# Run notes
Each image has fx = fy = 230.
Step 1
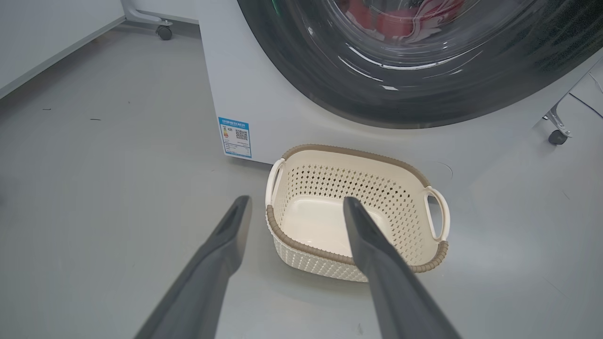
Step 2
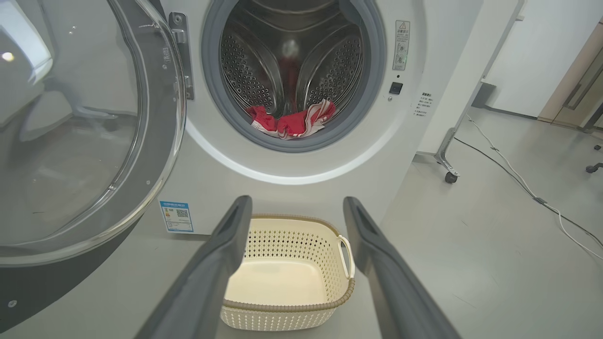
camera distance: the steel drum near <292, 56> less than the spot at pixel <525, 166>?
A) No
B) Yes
B
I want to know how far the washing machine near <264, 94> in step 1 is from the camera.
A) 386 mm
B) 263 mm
A
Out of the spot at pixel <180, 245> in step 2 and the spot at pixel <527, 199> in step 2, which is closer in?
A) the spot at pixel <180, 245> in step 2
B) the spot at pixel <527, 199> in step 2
A
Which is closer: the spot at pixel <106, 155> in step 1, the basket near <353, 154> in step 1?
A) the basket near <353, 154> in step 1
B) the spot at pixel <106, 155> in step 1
A
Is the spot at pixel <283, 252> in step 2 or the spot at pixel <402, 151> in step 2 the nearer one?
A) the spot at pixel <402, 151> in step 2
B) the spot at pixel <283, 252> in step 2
A
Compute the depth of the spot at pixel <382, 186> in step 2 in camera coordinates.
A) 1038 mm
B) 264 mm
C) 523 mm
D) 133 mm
C
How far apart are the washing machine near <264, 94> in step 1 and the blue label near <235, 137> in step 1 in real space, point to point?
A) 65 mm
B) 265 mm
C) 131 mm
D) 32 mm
C
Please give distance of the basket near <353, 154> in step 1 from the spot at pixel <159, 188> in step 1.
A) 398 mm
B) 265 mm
A
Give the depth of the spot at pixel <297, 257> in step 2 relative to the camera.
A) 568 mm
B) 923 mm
A
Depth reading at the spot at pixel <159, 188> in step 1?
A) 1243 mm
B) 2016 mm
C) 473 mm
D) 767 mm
C
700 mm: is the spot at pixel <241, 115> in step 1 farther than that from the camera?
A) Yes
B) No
B
